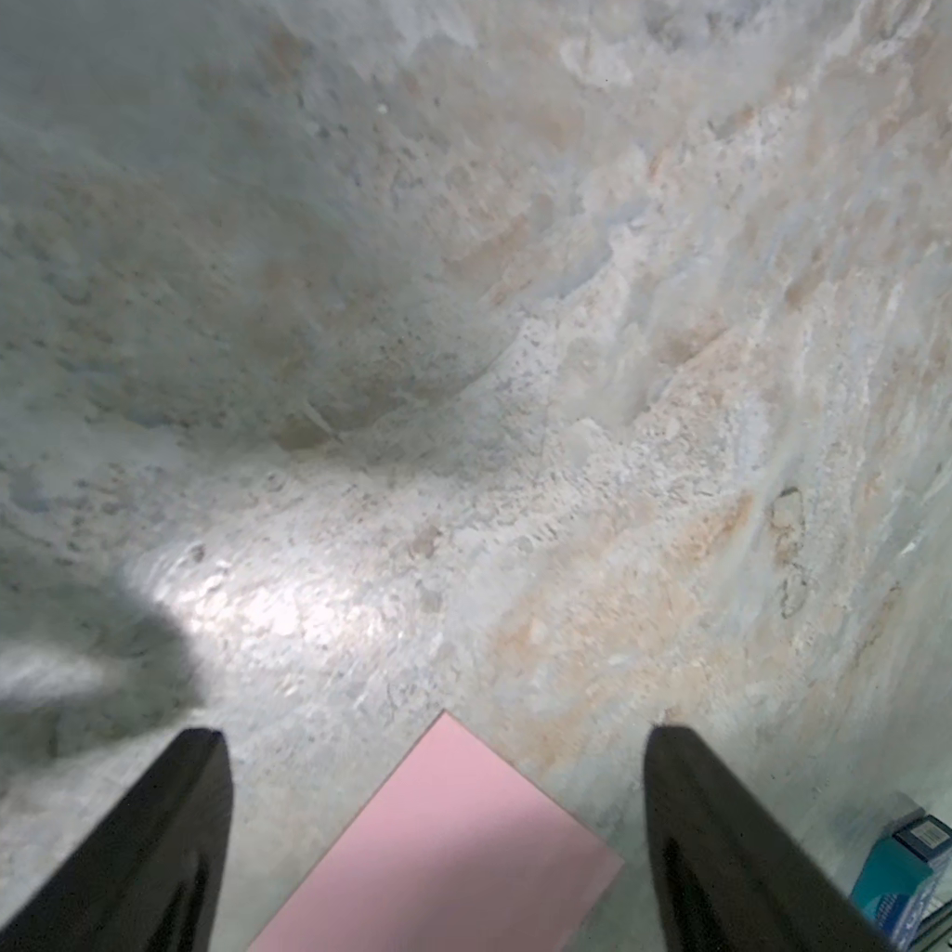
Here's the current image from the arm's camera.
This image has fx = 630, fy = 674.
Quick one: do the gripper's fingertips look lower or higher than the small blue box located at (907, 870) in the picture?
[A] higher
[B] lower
A

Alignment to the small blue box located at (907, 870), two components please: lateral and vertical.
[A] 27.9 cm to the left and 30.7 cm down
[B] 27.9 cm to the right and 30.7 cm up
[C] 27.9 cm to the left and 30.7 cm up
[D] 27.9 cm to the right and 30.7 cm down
D

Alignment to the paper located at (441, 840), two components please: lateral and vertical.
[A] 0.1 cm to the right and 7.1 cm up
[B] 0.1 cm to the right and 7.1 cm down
B

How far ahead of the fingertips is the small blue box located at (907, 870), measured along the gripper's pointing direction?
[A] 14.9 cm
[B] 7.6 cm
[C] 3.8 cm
A

